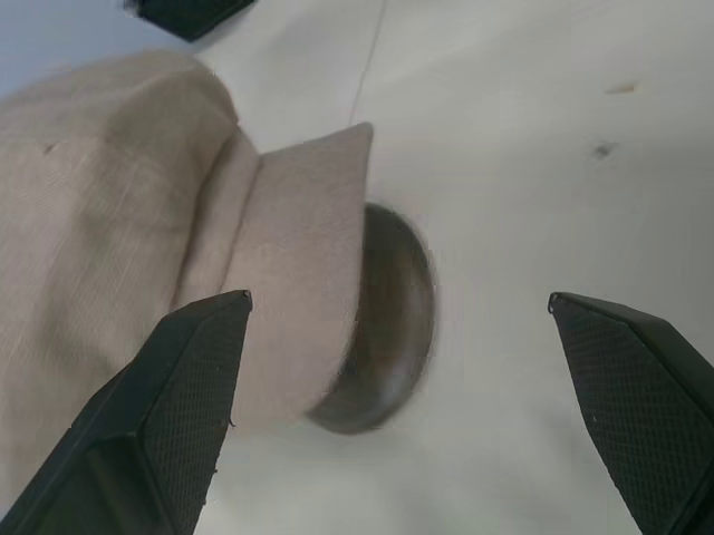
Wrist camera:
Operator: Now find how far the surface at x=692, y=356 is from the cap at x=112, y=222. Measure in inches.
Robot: 5.7
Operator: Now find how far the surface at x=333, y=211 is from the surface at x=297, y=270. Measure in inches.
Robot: 1.1
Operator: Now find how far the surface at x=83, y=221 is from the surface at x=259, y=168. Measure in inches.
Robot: 3.7
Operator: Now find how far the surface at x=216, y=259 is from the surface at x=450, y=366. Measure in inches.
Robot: 5.6
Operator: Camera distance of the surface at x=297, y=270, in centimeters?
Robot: 17.0
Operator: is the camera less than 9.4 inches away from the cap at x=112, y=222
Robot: yes
